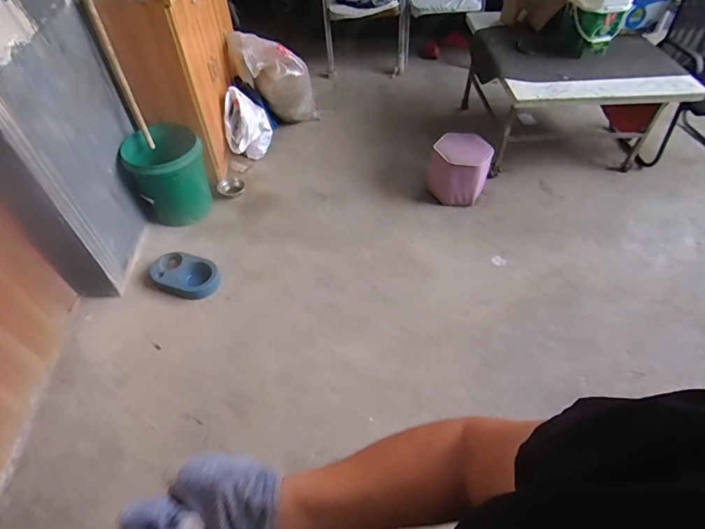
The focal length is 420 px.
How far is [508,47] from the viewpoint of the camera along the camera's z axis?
6.087 ft

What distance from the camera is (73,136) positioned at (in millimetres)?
1517

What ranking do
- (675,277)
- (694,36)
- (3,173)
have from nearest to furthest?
(3,173)
(675,277)
(694,36)

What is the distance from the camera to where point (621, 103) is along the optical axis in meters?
1.508

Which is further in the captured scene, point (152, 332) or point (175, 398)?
point (152, 332)

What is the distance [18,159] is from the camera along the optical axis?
49.25 inches

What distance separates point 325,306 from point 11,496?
1.129 meters

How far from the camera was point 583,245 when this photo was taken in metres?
1.646

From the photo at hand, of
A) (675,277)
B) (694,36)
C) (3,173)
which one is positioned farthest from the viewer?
(694,36)

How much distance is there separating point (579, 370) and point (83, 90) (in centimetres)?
208.4

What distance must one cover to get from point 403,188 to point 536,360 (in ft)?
3.323

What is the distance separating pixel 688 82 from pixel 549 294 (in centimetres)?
86.6

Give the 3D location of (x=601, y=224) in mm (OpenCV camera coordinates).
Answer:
(1019, -162, 1698)

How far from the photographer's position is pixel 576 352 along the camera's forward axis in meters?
1.434

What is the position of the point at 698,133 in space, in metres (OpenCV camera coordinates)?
(1.481, -0.562, 1.779)

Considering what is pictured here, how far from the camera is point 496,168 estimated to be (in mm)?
2023

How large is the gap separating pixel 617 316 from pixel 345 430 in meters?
1.036

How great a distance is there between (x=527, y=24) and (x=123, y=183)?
2.104 meters

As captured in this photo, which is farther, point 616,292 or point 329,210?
point 329,210

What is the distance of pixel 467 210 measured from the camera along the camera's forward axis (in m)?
1.921

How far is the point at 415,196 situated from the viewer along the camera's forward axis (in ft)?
6.707

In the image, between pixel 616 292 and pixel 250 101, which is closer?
pixel 616 292

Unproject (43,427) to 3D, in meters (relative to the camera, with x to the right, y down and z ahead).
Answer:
(-1.016, 0.537, 1.367)
